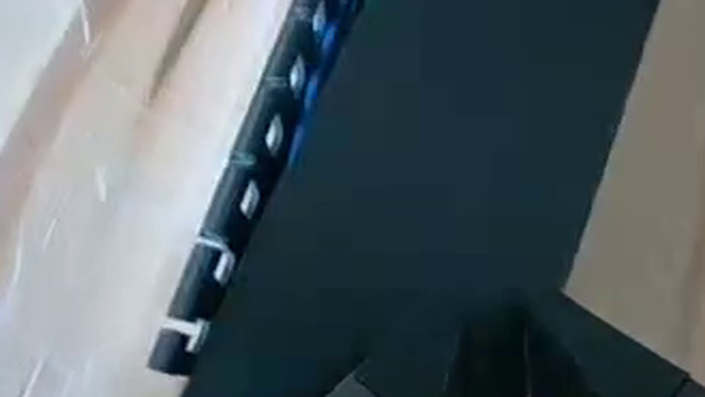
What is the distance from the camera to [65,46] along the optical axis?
6.81 inches

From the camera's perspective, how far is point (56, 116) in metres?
0.168

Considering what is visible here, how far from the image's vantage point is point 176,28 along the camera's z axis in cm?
17.5

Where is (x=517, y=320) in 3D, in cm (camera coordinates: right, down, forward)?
(2.6, 1.9, 10.6)

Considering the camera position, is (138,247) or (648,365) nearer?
(648,365)

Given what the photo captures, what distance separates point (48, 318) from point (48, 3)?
7.6 cm

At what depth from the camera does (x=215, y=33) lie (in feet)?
0.574

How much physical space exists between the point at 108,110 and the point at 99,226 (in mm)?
28

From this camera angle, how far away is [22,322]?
0.157 meters

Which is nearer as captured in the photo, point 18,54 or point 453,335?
point 453,335

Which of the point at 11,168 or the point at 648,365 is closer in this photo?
the point at 648,365

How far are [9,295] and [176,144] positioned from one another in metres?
0.048

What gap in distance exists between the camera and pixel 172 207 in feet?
0.538

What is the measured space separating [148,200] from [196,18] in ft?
0.154

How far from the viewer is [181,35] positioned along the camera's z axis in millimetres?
174

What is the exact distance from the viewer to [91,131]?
0.168 metres

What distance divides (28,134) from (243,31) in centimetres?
5.5

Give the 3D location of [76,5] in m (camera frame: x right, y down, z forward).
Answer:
(-0.066, -0.047, 0.175)

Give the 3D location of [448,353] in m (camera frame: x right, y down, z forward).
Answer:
(0.011, 0.018, 0.080)

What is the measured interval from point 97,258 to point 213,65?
0.172 ft

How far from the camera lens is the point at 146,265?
0.527 ft
